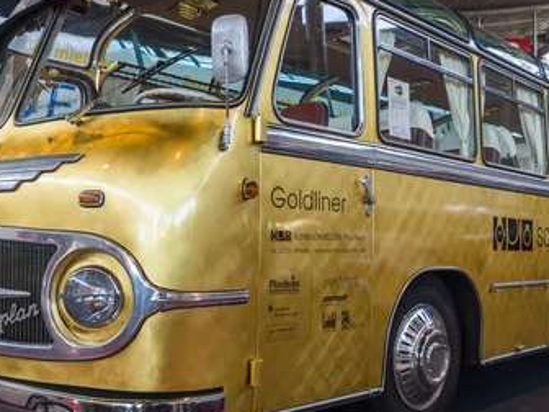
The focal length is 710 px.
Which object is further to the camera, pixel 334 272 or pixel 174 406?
pixel 334 272

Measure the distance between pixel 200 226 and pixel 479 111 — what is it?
292cm

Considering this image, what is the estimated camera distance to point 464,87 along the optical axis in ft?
16.8

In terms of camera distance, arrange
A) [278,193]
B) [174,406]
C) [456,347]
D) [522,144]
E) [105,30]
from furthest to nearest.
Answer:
[522,144]
[456,347]
[105,30]
[278,193]
[174,406]

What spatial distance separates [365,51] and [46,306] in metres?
2.26

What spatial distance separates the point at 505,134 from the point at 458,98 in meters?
0.80

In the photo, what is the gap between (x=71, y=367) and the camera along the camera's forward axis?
3.04m

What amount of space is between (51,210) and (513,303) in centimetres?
375

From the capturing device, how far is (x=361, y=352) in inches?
155

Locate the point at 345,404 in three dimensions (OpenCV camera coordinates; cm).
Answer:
(41, 115, 417)

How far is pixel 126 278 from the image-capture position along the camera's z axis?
2.96 meters

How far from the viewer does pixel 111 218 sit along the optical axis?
119 inches

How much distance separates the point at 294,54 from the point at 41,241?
5.06ft

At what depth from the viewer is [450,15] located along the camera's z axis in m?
5.14

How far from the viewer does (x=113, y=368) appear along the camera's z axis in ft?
9.73

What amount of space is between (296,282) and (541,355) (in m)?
5.93

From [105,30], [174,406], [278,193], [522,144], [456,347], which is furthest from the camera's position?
[522,144]

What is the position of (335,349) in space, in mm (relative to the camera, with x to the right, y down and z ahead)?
(319, 750, 3767)

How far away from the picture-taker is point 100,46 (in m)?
4.14

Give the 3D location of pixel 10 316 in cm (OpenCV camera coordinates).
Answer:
(-122, 51, 324)

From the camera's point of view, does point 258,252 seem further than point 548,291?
No

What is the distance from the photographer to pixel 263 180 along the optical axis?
11.0ft

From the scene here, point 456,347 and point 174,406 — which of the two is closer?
point 174,406
